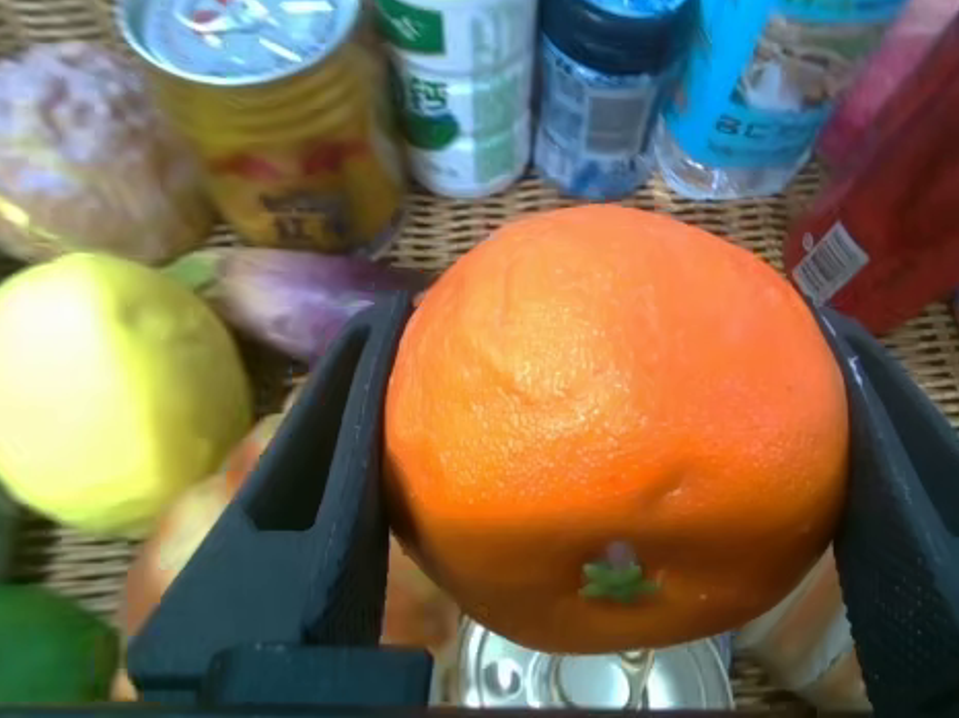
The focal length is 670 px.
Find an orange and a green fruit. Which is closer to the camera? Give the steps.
Orange: pixel (618, 406), depth ≈ 8.2 cm
Green fruit: pixel (99, 369), depth ≈ 16.3 cm
Compare the depths: 8.2 < 16.3
Closer: orange
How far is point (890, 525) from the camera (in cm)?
9.0
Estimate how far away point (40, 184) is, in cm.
19.8
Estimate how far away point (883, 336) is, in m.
0.254
